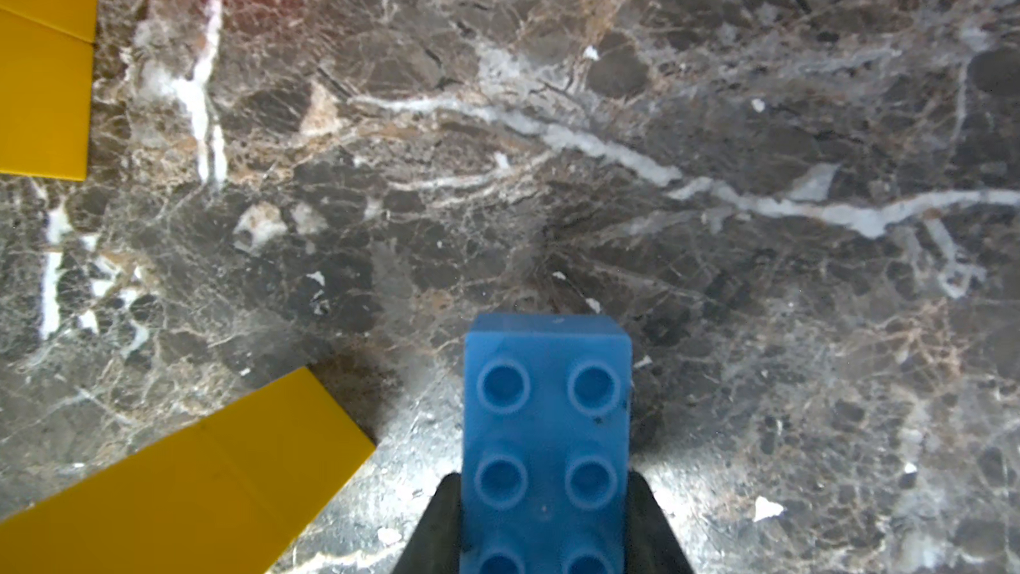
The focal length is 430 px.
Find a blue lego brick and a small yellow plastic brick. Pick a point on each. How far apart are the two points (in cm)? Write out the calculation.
Blue lego brick: at (546, 368), depth ≈ 7.7 cm
Small yellow plastic brick: at (162, 539), depth ≈ 7.3 cm
Offset in the image plane ≈ 7.0 cm
Depth offset = 7.7 - 7.3 = 0.4 cm
Straight-line distance = √(offset in the image plane² + depth offset²) = √(7.0² + 0.4²) = 7.0 cm
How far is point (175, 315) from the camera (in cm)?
13.1
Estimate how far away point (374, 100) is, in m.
0.123
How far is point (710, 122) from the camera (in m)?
0.117
